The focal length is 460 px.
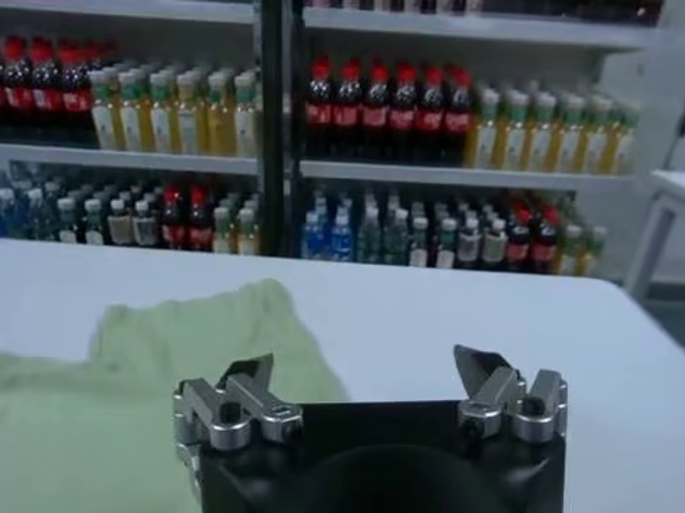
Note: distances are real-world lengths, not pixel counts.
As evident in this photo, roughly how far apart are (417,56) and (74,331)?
49.71 inches

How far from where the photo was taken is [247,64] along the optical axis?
141.1 cm

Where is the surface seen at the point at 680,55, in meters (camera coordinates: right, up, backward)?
(0.783, 0.467, -1.046)

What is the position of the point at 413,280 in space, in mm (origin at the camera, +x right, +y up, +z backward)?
(78, -27, -508)

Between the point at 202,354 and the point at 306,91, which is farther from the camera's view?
the point at 306,91

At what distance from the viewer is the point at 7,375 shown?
1.134ft

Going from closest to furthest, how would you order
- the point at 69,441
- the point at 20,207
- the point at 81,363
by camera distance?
the point at 69,441, the point at 81,363, the point at 20,207

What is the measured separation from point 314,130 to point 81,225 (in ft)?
2.354

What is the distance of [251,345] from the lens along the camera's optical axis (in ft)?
1.297

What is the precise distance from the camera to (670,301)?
6.391ft

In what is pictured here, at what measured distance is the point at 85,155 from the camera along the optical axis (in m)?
1.207

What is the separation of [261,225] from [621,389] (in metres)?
0.963

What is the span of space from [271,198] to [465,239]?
53.4 centimetres

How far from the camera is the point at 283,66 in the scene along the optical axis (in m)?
1.046

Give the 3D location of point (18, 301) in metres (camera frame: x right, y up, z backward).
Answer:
(-0.301, -0.042, -0.435)

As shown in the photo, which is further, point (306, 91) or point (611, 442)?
point (306, 91)

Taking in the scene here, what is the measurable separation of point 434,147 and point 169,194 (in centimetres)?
73.3

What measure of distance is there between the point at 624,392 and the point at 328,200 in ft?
3.686

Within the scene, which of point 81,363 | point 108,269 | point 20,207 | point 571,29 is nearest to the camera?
point 81,363

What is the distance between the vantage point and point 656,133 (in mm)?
1117

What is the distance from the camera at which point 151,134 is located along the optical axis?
122.0cm

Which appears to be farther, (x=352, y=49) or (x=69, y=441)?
(x=352, y=49)

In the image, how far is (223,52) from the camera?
1400mm
